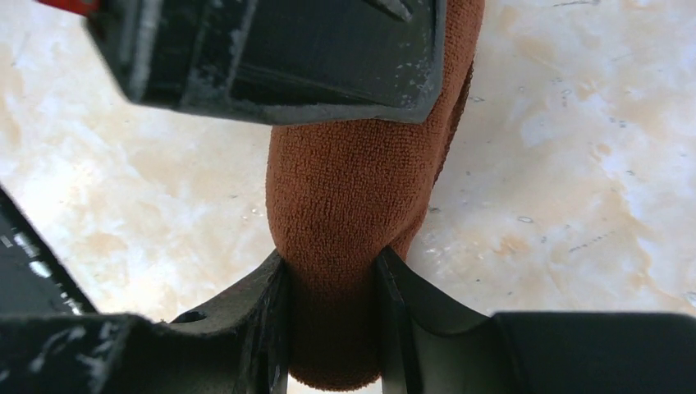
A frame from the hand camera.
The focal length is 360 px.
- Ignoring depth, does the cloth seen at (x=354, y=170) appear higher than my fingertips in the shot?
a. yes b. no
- a.
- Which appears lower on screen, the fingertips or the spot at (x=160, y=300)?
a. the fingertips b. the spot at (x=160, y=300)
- b.
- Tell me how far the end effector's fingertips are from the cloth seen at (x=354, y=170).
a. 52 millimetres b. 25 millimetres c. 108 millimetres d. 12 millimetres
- a.
